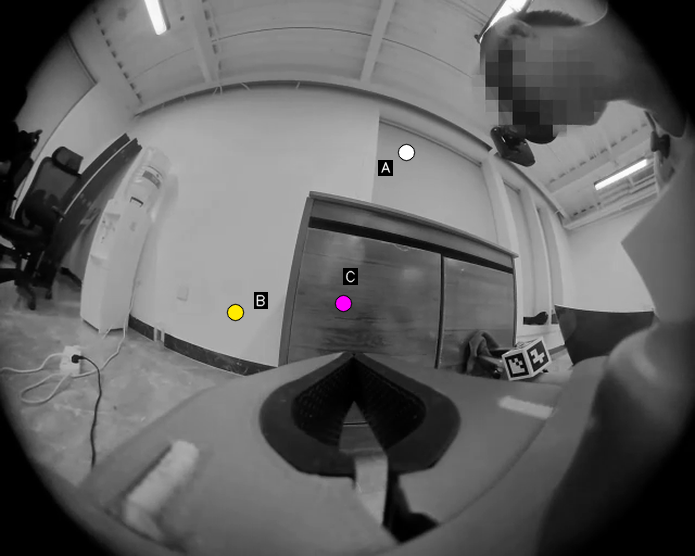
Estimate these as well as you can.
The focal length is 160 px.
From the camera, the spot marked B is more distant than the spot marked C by 418 mm.
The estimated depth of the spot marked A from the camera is 1370 mm.
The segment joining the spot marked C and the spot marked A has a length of 1748 mm.
